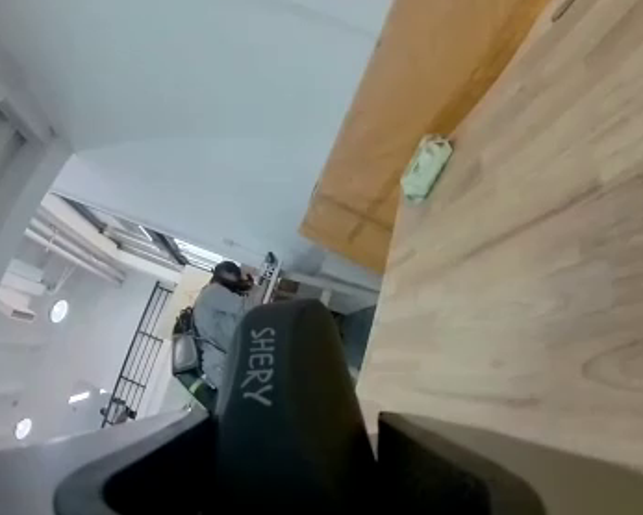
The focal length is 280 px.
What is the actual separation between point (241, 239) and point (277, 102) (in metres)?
1.278

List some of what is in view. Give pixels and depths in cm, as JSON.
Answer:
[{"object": "case", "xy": [282, 417], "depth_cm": 8.8}]

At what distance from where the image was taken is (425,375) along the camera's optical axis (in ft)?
1.443

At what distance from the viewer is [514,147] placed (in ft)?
1.383

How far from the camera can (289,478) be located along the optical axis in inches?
2.92

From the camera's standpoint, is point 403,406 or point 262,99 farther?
point 262,99

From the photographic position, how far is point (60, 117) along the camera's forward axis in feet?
3.773

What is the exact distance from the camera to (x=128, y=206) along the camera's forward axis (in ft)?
6.811

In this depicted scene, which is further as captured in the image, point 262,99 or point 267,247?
point 267,247

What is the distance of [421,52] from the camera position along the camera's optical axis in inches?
21.60

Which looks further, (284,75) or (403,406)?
(284,75)

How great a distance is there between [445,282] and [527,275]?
179 millimetres

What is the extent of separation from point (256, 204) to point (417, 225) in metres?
1.028

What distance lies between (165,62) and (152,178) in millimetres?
945

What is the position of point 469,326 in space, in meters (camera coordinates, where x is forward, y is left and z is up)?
(0.392, -0.224, -0.101)

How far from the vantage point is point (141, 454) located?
6.0 cm

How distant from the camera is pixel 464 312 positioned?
0.418 metres

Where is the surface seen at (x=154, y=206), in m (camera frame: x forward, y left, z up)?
(1.909, 1.265, 0.406)
